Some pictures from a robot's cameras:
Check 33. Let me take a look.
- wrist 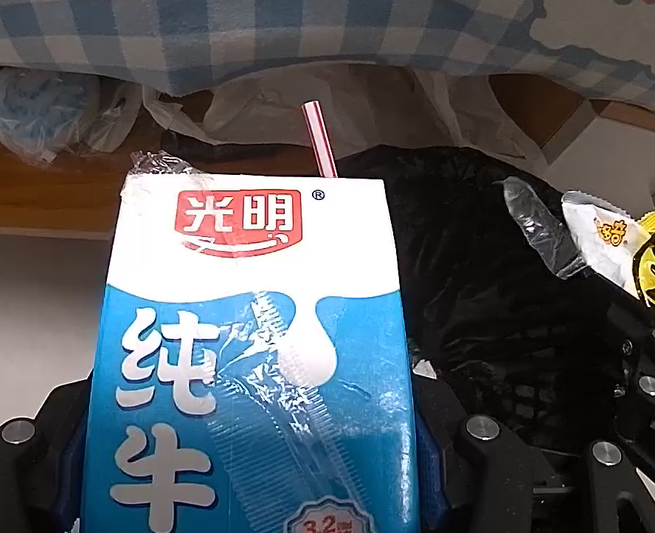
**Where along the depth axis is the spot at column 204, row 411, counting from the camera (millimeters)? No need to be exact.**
79 mm

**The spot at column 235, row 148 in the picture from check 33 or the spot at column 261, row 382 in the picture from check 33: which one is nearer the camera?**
the spot at column 261, row 382 in the picture from check 33

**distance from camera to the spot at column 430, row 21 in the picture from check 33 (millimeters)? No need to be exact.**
137 mm

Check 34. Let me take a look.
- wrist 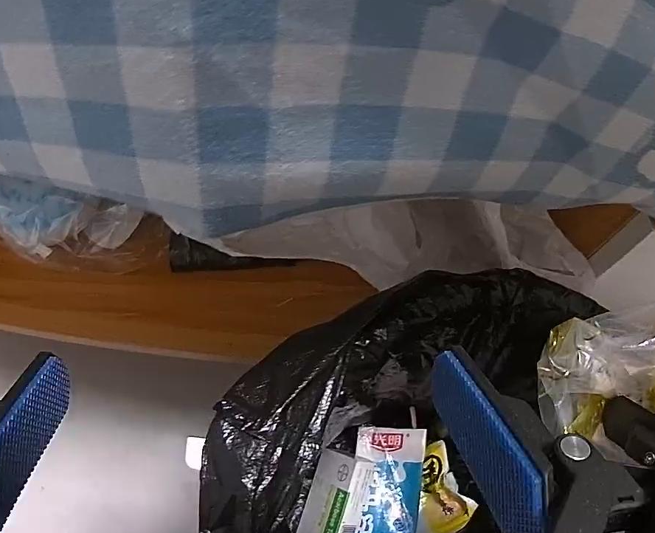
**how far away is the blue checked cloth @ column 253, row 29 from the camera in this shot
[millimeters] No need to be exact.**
72 mm

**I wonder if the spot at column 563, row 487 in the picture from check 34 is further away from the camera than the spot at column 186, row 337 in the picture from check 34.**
no

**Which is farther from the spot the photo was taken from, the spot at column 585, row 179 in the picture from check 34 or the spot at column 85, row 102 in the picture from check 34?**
the spot at column 585, row 179 in the picture from check 34

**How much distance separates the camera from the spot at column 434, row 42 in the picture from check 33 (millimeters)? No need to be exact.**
148 mm

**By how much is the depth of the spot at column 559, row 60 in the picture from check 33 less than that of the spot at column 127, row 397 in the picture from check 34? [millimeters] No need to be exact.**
259 mm

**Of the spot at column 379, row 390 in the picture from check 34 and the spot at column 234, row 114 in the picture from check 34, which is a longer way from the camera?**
the spot at column 379, row 390 in the picture from check 34

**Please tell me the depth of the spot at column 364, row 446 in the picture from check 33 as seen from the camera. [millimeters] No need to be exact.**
80 mm

